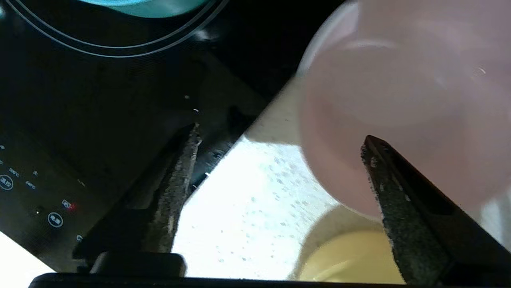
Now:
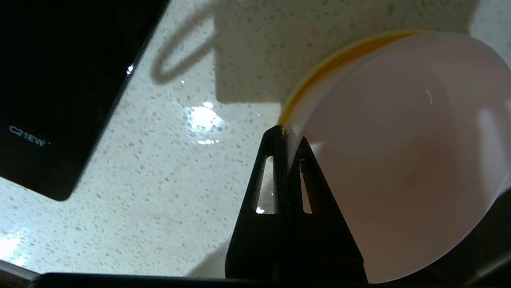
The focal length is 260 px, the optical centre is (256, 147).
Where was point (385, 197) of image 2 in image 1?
out of view
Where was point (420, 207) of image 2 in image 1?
out of view
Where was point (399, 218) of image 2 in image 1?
out of view
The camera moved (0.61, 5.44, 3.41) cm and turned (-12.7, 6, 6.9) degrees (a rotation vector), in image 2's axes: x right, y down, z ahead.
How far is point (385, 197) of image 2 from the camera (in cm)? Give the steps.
In image 1: out of view, so can't triangulate
Depth ≈ 19.0 cm
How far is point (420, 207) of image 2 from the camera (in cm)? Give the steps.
In image 1: out of view, so can't triangulate
Depth ≈ 18.3 cm
